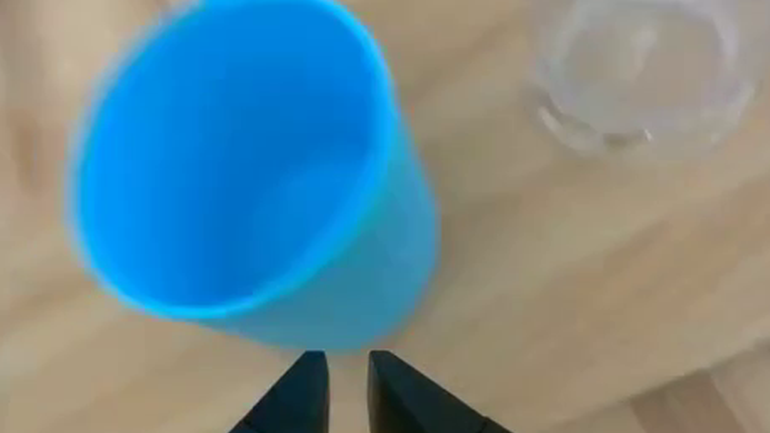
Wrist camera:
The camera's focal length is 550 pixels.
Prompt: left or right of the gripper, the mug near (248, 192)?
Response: left

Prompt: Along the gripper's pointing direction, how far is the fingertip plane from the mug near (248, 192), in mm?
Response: 110 millimeters

